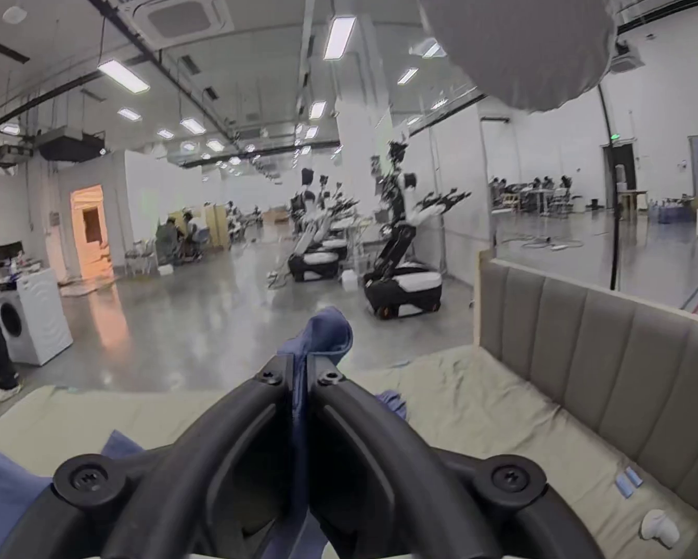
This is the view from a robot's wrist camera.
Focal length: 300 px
The spot at (123, 270) has a depth from the camera of 5.7 metres.
Of the pair the spot at (413, 276) and the spot at (318, 64), the one farther out is the spot at (318, 64).
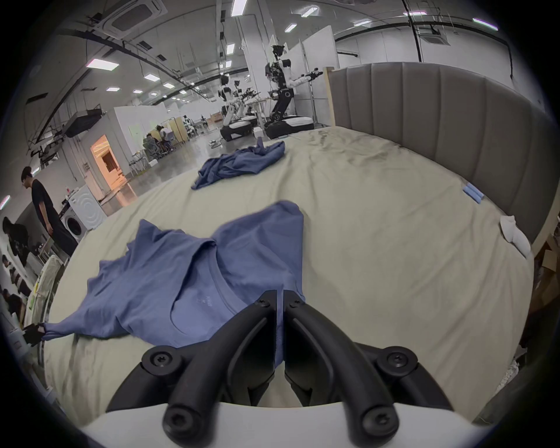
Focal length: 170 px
The spot at (390, 244) has a depth from the camera of 0.2 metres.
Of the pair the spot at (400, 153) and the spot at (403, 319), the one farther out is the spot at (400, 153).
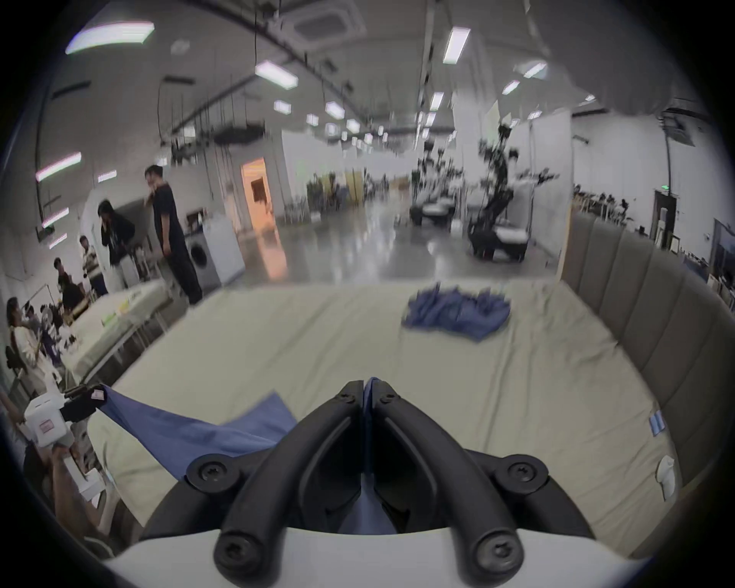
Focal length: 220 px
The spot at (212, 229) has a depth from the camera of 2.2 metres.
Of the pair the spot at (245, 250) and the spot at (263, 214), the one farther out is the spot at (263, 214).
